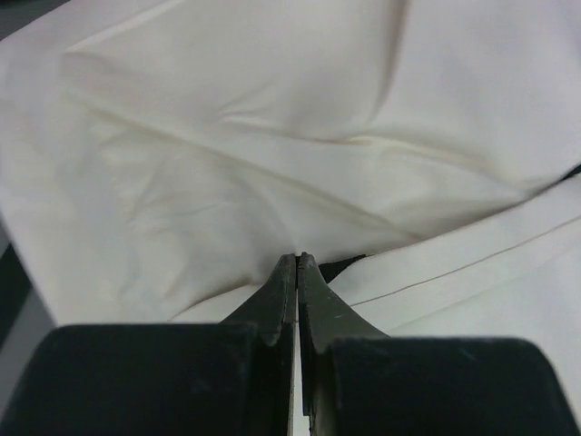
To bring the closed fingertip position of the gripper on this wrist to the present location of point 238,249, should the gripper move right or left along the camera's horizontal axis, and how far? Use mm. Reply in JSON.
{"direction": "left", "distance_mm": 32}

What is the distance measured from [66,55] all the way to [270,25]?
109mm

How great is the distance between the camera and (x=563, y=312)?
18.5cm

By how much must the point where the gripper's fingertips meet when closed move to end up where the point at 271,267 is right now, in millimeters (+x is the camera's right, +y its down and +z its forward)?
(-13, 7, 40)

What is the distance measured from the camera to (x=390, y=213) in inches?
7.14

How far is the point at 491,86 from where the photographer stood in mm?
171

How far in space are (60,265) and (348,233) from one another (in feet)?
0.541

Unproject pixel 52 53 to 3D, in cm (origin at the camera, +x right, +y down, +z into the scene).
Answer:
(-12.8, -8.7, 18.5)

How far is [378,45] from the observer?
6.72 inches

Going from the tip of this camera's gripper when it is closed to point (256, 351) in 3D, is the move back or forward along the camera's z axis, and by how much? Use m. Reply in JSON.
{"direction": "back", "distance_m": 0.111}

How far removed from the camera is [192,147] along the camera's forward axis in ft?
0.603

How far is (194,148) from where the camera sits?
184 millimetres

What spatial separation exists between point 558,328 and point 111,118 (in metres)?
0.262

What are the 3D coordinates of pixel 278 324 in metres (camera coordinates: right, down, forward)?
(-0.004, 0.023, 0.078)

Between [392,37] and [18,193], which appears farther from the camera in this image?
[18,193]

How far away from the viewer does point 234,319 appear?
82mm

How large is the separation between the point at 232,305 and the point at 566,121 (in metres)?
0.191

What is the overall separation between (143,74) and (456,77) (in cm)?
15.8

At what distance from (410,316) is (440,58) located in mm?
129

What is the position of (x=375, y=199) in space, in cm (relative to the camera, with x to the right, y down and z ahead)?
(4.1, -1.0, 18.0)

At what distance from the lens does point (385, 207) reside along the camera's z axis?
0.180 m

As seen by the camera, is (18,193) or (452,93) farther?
(18,193)

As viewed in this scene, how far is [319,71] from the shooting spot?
17.6cm

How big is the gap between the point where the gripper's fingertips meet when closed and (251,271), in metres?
0.049
